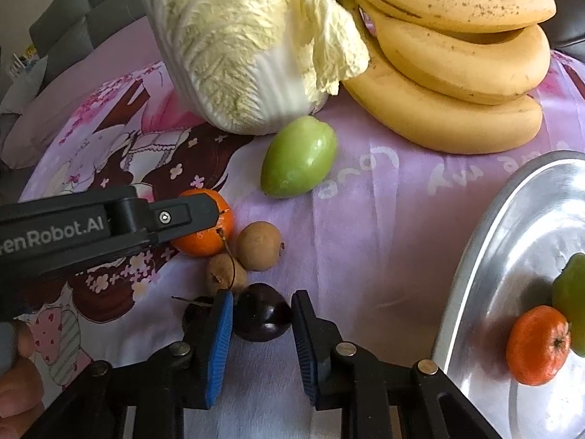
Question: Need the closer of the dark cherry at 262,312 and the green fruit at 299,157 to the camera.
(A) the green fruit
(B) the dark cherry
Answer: (B) the dark cherry

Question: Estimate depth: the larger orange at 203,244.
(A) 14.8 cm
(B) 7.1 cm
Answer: (A) 14.8 cm

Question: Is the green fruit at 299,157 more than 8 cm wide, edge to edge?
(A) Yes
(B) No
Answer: (B) No

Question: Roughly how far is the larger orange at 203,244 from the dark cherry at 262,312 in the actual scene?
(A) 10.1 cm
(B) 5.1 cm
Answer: (B) 5.1 cm

